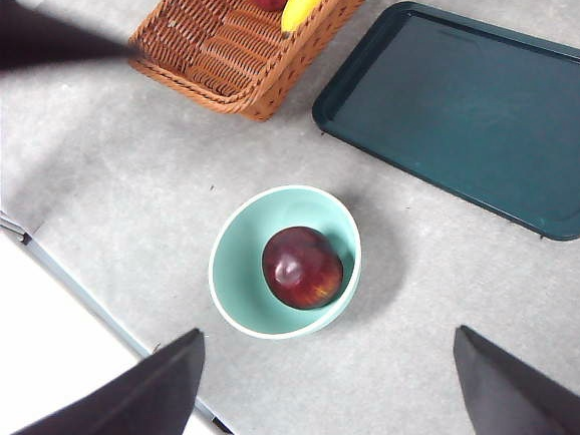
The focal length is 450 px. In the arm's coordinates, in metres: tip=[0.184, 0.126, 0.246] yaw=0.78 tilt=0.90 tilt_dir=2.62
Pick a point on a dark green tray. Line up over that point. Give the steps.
Dark green tray: at (482, 114)
Going straight down, the gripper lands at: (433, 419)
Gap right in the picture ≈ 0.068 m
Gap up in the picture ≈ 0.241 m
Picture right, in the arm's axes = (cos(yaw), sin(yaw)) = (cos(0.78), sin(0.78)) = (0.711, 0.703)
Picture up, in the arm's axes = (-sin(yaw), cos(yaw)) = (-0.703, 0.711)
Move = gap right × picture right + gap up × picture up = 0.068 × (0.711, 0.703) + 0.241 × (-0.703, 0.711) = (-0.121, 0.219) m
New position = tip + move = (0.184, 0.126) + (-0.121, 0.219) = (0.063, 0.345) m
Distance to move = √((-0.121)² + 0.219²) = 0.250 m
Lined up to begin with (within 0.02 m)? 0.250 ≥ 0.02, so no
